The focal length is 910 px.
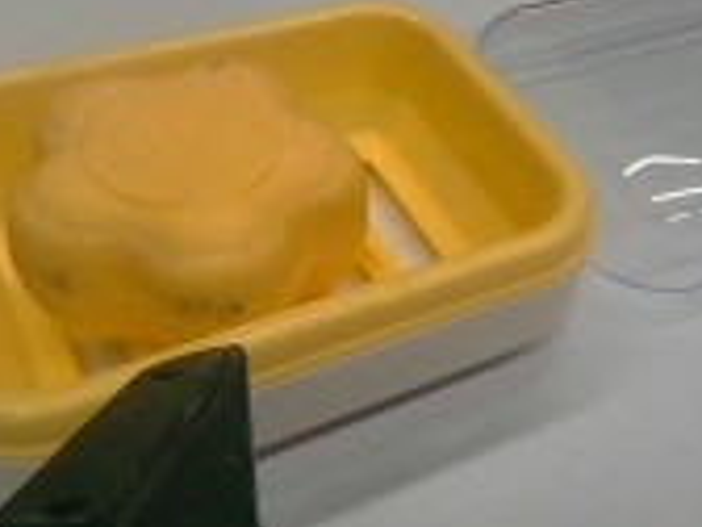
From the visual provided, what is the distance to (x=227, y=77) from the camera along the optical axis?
18.6cm

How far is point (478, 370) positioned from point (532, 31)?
0.138 meters

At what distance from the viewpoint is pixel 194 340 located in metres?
0.153

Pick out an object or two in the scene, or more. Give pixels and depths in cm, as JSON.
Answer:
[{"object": "orange flower-shaped soap", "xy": [185, 207], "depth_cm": 16.0}]

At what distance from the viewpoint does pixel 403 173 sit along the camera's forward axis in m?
0.224

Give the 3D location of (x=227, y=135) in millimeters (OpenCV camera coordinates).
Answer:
(-22, -23, 173)

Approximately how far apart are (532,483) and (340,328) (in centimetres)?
5.2

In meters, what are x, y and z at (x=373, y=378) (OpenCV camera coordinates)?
(0.005, 0.022, 0.169)

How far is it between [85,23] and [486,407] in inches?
6.73

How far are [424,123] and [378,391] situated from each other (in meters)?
0.080

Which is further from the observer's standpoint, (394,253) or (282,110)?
(394,253)

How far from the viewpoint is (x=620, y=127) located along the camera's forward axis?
10.08 inches

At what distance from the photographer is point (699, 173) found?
9.59 inches

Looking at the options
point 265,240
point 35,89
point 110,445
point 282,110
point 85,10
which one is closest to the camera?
point 110,445

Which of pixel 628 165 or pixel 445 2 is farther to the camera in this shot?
pixel 445 2

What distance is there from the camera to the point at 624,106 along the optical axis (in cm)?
26.4

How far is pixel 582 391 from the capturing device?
0.191 meters

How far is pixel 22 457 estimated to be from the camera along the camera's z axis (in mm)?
144
